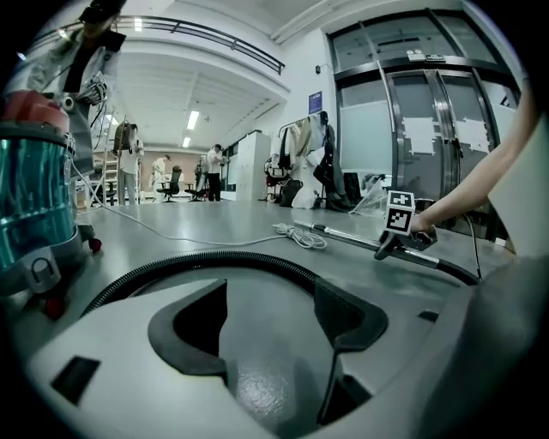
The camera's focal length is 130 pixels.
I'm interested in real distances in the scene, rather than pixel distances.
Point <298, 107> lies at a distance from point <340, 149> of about 1.3 meters.
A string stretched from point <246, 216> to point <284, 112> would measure 2.9 meters.
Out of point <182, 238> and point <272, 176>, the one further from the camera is point <272, 176>.
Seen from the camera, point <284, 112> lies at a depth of 2.5 meters.
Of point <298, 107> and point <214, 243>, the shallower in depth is point <214, 243>.
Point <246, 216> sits 1.0 meters from the camera.
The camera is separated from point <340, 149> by 2.1 meters.
